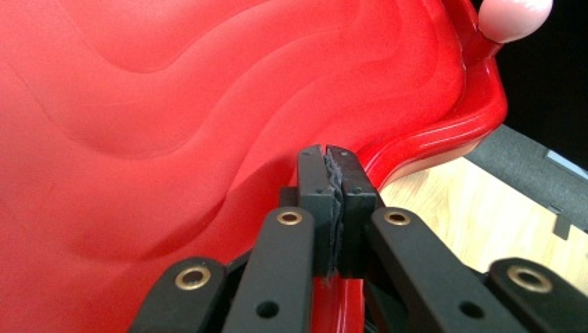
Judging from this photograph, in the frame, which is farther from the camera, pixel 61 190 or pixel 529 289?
pixel 61 190

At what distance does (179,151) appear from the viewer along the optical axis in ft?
0.318

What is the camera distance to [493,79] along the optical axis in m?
0.164

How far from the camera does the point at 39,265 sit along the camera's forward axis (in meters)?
0.077

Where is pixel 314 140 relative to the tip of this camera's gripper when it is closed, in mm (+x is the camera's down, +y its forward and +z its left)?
(-13, 12, 2)

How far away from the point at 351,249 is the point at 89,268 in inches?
2.86

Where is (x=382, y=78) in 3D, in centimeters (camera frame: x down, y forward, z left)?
(-4.3, 14.6, -4.3)

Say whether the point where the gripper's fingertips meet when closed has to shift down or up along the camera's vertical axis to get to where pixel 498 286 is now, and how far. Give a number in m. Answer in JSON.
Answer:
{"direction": "down", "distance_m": 0.020}

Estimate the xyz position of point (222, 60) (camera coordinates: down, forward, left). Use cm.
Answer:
(-3.8, 10.7, 2.6)

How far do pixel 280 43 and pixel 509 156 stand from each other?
4.786 feet

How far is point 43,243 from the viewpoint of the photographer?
0.078m

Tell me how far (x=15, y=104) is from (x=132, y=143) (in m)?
0.028

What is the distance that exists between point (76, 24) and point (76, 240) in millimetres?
62

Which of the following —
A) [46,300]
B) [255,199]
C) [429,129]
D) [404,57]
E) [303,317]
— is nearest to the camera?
[303,317]

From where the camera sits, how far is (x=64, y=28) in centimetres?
8.5

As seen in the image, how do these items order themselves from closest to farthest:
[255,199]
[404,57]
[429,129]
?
[255,199]
[429,129]
[404,57]

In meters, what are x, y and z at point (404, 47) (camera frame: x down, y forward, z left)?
(-0.062, 0.156, -0.057)

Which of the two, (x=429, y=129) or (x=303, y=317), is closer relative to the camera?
(x=303, y=317)

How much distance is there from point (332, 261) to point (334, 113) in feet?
0.224

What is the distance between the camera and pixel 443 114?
0.162 m

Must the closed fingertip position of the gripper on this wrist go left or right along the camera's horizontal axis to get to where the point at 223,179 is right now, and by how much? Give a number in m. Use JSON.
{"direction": "left", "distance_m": 0.034}

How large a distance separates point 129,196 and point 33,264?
0.089 feet

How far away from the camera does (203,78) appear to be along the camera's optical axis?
4.07 inches

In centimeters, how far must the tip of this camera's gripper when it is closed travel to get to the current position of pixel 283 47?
5.3

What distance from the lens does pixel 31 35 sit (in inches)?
3.20

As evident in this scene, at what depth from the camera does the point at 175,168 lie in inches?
3.77

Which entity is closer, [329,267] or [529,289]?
[529,289]
